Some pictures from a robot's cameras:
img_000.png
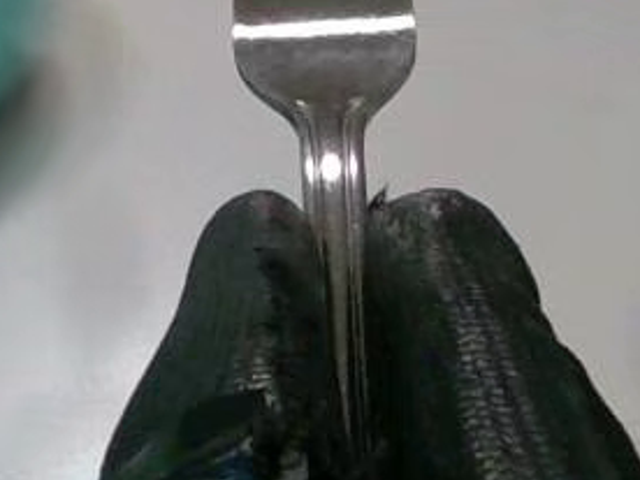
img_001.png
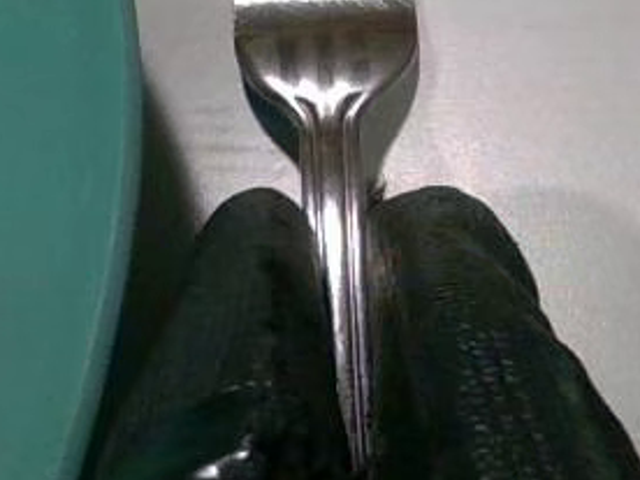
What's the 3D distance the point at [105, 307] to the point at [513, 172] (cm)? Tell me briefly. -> About 5.5 cm apart.
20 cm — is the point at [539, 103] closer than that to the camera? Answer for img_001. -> Yes
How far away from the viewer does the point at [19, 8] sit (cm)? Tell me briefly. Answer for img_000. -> The depth is 30.1 cm.
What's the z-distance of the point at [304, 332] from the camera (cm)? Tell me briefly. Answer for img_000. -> Depth: 7.2 cm.
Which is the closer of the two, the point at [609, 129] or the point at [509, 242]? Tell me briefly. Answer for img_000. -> Pretty sure it's the point at [509, 242].
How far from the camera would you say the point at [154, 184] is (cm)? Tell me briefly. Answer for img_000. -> Roughly 27.6 cm from the viewpoint.
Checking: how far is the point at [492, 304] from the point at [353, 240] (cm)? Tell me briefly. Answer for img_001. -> Close to 2.5 cm.
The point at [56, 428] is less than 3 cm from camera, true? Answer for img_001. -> No
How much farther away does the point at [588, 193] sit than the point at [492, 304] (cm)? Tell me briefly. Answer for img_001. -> It's 3.6 cm farther away.
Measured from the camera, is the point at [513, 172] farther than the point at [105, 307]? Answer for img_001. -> Yes
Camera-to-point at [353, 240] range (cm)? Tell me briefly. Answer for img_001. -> Its depth is about 9.6 cm.
